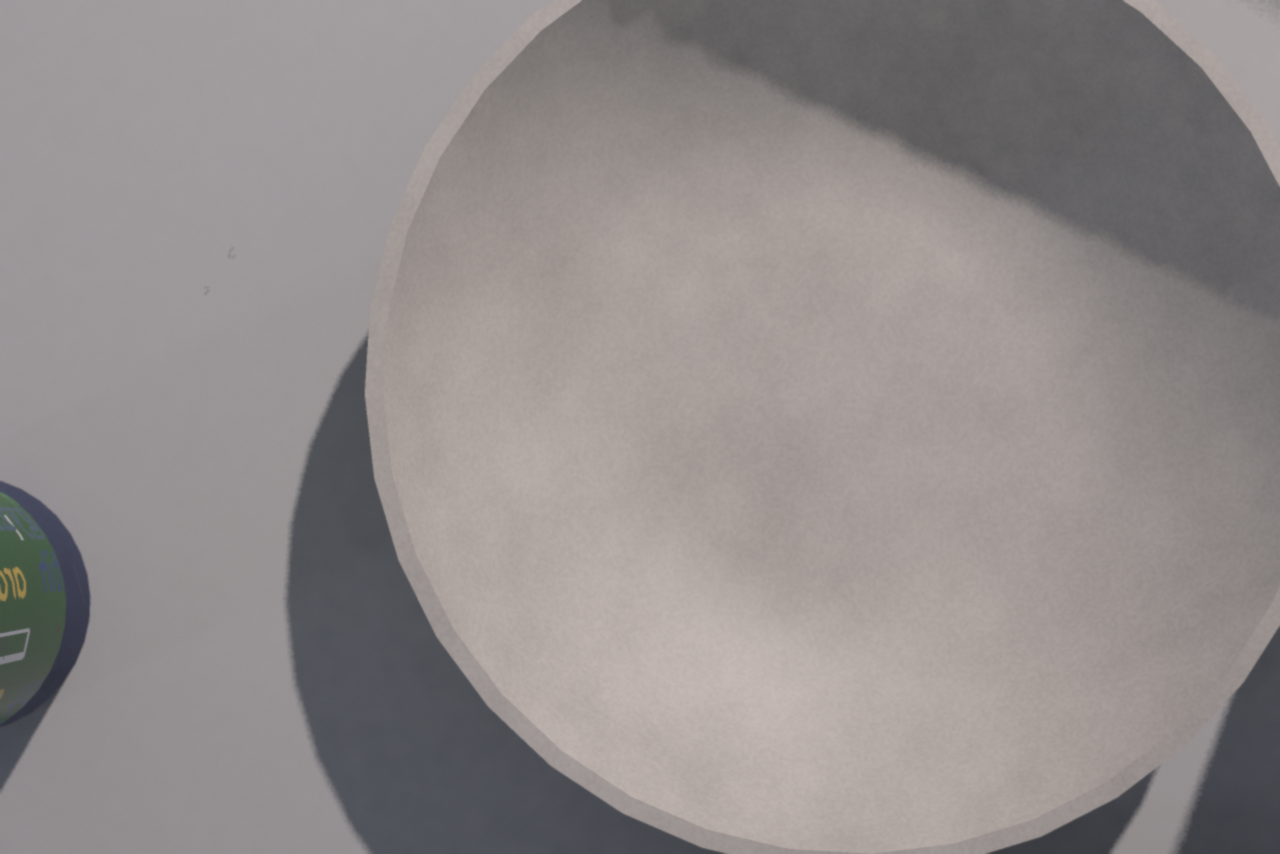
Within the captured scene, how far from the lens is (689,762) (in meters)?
0.316

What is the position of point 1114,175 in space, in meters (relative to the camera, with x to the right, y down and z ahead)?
(0.084, -0.044, 0.330)

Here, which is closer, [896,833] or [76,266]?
[896,833]

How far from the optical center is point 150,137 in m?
0.347

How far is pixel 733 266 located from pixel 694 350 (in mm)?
17

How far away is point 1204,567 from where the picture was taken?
319mm

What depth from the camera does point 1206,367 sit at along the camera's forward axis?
32.6 cm

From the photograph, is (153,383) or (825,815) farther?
(153,383)

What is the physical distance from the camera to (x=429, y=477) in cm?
31.5

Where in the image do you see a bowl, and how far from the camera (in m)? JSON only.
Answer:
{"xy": [841, 408], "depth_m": 0.340}

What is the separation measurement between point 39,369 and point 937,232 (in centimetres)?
16.6

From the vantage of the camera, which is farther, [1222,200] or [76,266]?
[76,266]

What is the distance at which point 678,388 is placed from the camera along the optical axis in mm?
341

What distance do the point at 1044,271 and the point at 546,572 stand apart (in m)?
0.106

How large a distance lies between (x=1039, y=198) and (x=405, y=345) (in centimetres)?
11.7

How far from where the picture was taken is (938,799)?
0.314m

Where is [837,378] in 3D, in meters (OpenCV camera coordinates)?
(0.036, -0.009, 0.341)

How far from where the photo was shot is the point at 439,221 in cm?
31.5
